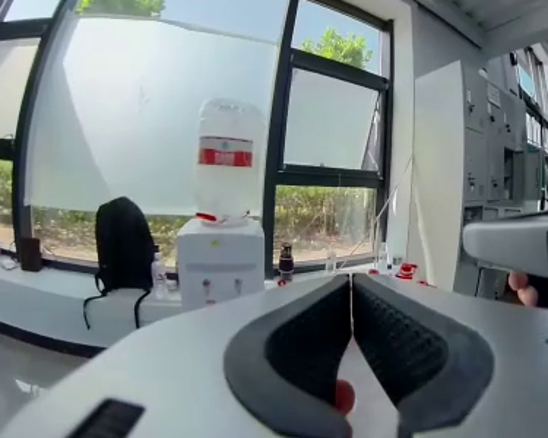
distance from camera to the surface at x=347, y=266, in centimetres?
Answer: 166.1 cm.
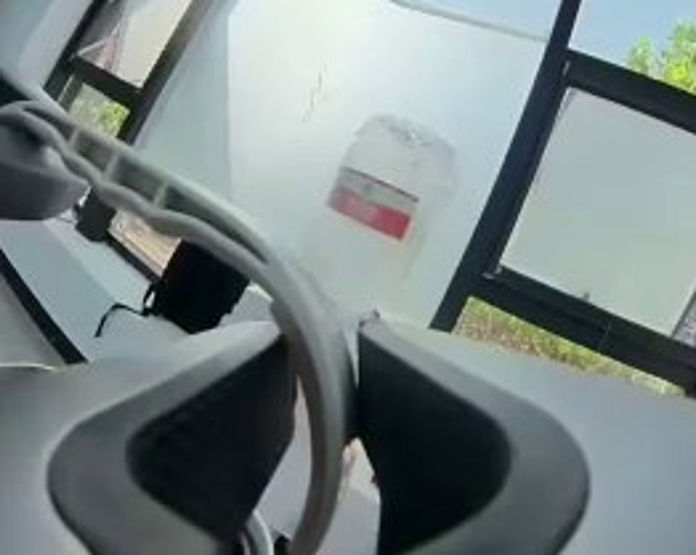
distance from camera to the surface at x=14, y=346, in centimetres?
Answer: 135.7 cm.
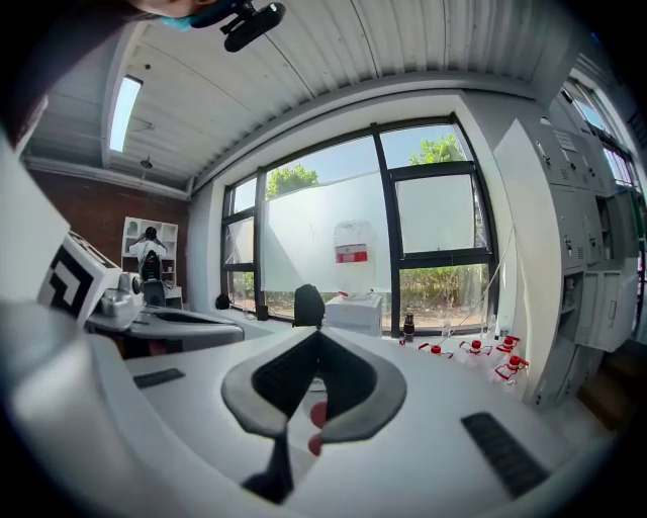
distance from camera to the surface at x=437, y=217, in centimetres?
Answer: 114.1 cm.
